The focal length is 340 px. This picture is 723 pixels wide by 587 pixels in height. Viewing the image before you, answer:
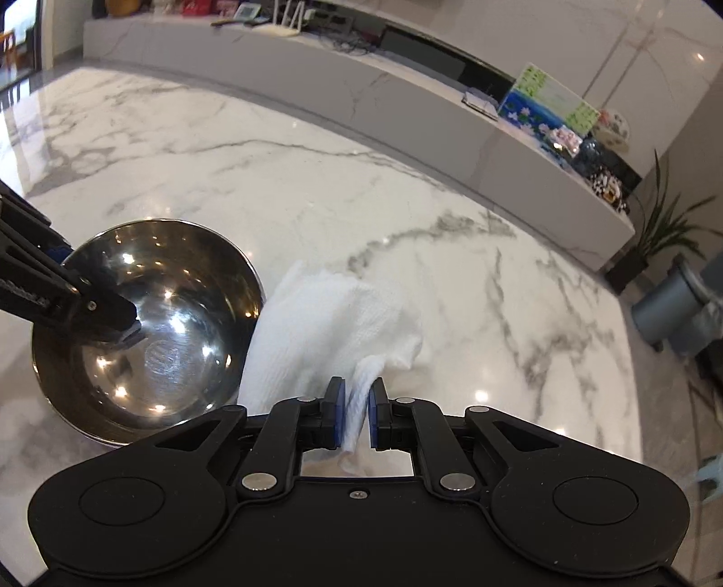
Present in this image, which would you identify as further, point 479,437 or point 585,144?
point 585,144

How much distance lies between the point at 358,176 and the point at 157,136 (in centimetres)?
25.9

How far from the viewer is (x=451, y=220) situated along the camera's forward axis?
1.288 feet

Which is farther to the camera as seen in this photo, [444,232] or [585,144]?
[585,144]

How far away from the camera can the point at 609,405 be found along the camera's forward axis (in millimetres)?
308

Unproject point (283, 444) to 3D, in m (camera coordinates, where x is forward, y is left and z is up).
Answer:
(0.070, 0.017, -0.031)

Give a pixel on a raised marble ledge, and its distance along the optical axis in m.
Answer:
[406, 99], 1.135 m

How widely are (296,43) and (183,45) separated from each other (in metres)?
0.652

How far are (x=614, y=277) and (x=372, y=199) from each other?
1.578 metres

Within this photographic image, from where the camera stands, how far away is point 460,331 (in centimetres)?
29.4

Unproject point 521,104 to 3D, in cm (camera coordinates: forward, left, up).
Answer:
(114.6, -69.3, 85.4)

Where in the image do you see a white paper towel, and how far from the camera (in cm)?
(334, 325), 14.3 cm

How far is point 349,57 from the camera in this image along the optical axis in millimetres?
1075

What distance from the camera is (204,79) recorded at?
1.265 meters

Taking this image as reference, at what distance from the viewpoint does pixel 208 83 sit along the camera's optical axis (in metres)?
1.276

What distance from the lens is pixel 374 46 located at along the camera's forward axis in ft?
4.051

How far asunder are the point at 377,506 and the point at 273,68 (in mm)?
1583

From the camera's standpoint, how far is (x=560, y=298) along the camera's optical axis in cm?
38.2

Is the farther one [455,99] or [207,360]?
[455,99]
